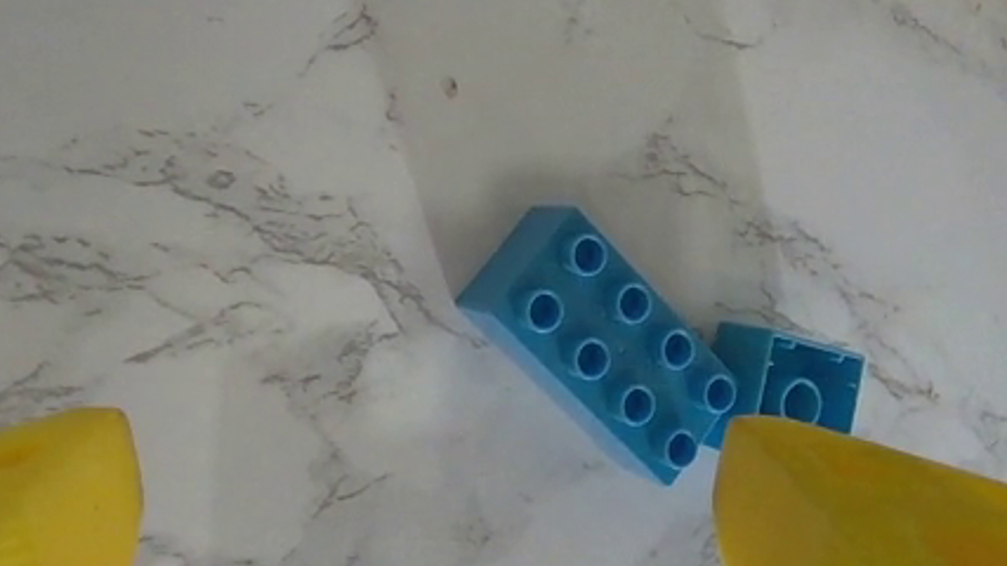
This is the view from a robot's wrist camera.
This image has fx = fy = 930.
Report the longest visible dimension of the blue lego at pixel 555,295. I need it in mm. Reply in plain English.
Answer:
Measured end to end, the blue lego at pixel 555,295 is approximately 65 millimeters.
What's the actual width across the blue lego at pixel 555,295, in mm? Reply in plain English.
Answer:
The real-world width of the blue lego at pixel 555,295 is close to 32 millimeters.
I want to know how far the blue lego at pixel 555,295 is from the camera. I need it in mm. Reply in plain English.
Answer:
Looking through the camera, the blue lego at pixel 555,295 is about 198 millimeters away.
